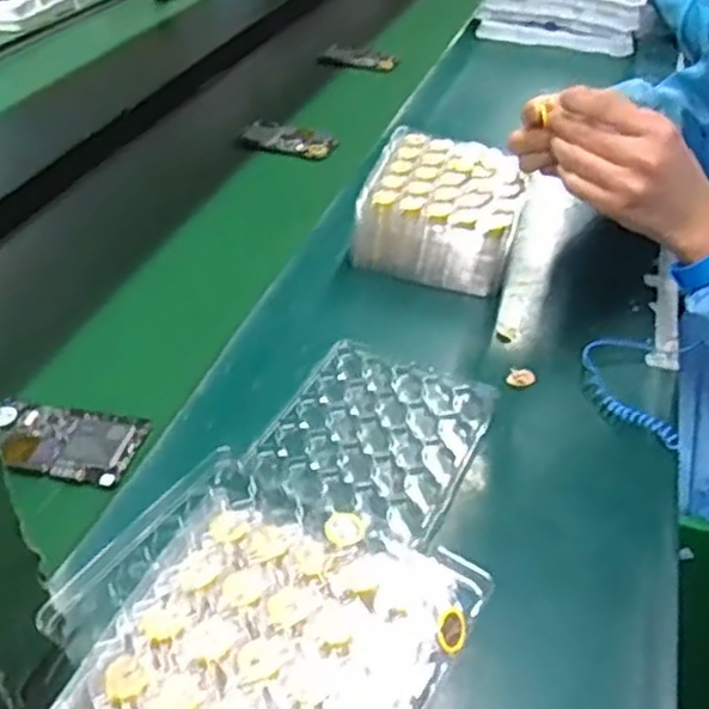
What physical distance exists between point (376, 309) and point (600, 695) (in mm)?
381

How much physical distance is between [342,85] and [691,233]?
2.401 feet

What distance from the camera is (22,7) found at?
137.5cm

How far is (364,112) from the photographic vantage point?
113.0 cm

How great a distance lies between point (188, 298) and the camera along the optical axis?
37.39 inches

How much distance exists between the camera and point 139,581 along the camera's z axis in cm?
40.2

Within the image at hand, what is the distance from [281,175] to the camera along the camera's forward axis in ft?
3.23

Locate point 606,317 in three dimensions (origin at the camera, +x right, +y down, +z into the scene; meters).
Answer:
(0.227, -0.033, 0.735)

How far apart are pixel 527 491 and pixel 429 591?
185 mm

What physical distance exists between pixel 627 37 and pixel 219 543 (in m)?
1.19

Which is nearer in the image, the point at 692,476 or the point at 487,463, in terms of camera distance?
the point at 487,463

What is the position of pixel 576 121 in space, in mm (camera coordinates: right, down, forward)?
(161, -169, 594)

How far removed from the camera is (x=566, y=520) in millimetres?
545

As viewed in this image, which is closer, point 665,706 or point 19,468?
point 665,706

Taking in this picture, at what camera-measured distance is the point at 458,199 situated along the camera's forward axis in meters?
0.76

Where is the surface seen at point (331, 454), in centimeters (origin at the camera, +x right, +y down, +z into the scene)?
(-1.6, 7.1, 58.0)

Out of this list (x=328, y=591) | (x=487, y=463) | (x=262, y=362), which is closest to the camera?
(x=328, y=591)

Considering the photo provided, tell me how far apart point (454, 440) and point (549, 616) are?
6.04 inches

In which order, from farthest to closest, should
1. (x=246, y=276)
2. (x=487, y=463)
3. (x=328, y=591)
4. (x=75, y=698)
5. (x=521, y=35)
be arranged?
(x=521, y=35) → (x=246, y=276) → (x=487, y=463) → (x=328, y=591) → (x=75, y=698)

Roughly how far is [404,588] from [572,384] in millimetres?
301

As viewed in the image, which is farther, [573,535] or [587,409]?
[587,409]

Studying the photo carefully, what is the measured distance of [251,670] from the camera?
14.83 inches

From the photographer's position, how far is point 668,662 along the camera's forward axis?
0.45m
